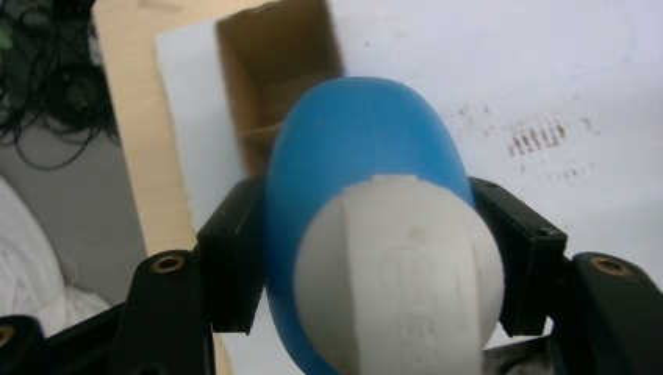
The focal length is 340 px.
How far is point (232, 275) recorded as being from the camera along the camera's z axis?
0.075 m

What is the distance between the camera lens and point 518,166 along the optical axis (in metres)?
0.422

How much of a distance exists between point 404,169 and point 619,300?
4.6 cm

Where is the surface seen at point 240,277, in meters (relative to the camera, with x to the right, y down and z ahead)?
(-0.020, 0.020, 0.075)

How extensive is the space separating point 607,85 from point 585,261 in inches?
18.77

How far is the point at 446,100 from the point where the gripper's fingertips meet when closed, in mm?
364

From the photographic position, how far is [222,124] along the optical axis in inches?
17.77

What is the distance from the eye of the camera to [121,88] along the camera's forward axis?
0.469 m

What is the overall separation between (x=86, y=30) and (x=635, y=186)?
1.563 m

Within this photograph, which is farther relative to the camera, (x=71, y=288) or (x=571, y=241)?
(x=71, y=288)

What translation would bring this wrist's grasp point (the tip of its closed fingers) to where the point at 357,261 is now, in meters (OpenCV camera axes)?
(-0.005, 0.005, -0.057)

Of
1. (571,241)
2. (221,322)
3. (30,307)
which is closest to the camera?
(221,322)

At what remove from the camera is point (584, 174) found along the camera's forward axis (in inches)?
16.43

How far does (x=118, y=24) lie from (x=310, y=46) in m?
0.305

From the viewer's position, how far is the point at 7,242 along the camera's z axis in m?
1.108

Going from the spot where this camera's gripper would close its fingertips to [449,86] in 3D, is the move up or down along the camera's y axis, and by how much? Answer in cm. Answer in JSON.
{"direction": "up", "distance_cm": 13.6}

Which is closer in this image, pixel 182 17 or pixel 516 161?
pixel 516 161

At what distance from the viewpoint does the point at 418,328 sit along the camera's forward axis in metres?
0.053

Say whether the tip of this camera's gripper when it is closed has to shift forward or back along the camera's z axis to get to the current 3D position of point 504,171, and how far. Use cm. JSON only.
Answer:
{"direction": "forward", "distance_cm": 30.9}

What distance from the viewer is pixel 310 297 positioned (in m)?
0.063

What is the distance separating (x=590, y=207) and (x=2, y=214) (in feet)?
5.254

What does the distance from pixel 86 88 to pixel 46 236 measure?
0.535 m

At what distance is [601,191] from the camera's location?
16.36 inches

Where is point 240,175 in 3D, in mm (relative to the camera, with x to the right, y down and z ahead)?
(-121, -16, 446)

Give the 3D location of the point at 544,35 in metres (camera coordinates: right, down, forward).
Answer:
(0.270, -0.193, 0.426)

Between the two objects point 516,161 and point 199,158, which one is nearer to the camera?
point 516,161

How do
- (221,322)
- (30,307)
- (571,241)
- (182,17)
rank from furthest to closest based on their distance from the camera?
(30,307) → (182,17) → (571,241) → (221,322)
